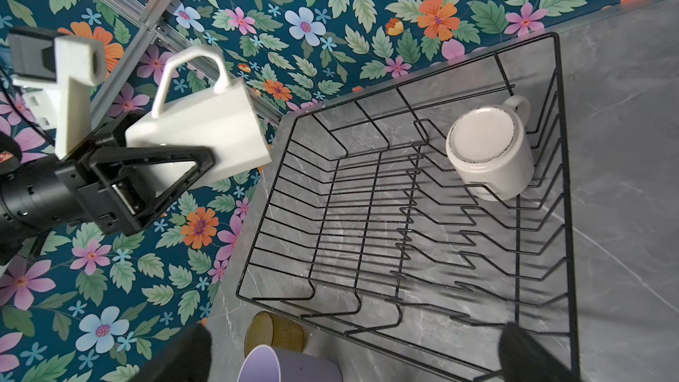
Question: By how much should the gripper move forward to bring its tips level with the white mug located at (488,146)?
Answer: About 22.8 cm.

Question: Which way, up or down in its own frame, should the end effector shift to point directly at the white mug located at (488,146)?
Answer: The gripper should go down.

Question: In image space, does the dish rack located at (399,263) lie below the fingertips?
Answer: No.

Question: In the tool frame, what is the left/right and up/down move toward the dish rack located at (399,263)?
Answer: Go 8.0 cm to the right and 22.4 cm down.

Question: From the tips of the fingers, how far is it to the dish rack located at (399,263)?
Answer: 36.5 cm, roughly.

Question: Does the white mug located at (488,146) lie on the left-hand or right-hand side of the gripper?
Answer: For the white mug located at (488,146), it's right.

